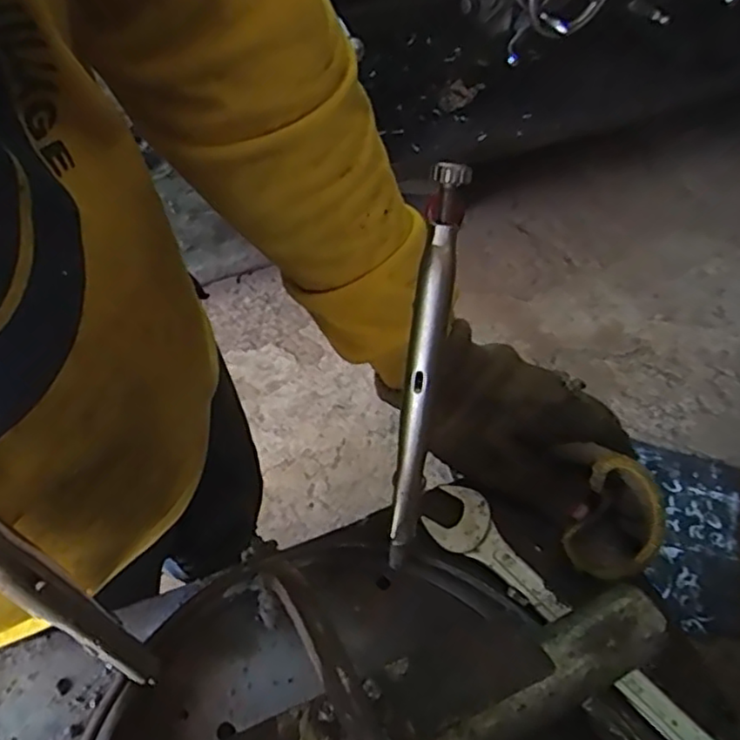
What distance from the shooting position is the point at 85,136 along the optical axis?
0.821 feet

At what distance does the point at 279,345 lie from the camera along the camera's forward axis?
151.3 cm

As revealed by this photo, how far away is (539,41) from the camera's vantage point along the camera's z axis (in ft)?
6.639

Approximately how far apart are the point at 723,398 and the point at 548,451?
1352mm

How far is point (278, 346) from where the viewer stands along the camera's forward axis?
59.42 inches

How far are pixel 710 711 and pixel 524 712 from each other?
0.119 m

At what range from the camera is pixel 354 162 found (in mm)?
311

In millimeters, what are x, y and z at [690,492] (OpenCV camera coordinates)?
(651, 248, 1321)

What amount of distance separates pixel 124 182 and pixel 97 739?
0.765ft

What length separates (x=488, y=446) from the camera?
351 mm

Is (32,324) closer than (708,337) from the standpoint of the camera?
Yes

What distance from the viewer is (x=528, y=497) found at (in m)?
0.355

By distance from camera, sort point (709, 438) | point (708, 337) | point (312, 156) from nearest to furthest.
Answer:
point (312, 156)
point (709, 438)
point (708, 337)

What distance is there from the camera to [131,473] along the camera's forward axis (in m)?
0.275

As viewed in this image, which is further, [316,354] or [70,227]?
[316,354]

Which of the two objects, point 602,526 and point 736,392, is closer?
point 602,526

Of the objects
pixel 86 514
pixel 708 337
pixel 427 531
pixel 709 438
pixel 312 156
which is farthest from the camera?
pixel 708 337

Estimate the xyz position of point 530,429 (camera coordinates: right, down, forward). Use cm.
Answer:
(8.6, 3.2, 35.0)

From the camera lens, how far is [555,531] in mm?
356

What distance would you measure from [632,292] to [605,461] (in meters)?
1.495

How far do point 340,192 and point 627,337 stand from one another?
142.4cm

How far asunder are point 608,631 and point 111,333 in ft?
0.775

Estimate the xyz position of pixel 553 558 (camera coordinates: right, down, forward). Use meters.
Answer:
(0.099, 0.101, 0.350)
